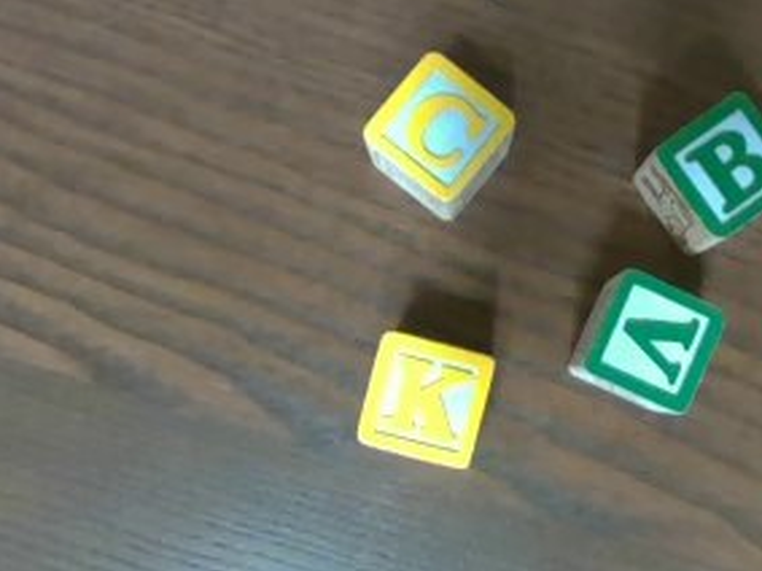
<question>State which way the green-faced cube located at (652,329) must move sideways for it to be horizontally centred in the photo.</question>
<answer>left</answer>
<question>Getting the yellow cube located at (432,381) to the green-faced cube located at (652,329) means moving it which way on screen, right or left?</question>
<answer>right</answer>
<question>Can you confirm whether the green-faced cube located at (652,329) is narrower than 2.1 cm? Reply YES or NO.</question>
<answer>NO</answer>
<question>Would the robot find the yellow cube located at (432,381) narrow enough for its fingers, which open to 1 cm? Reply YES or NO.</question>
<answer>NO</answer>
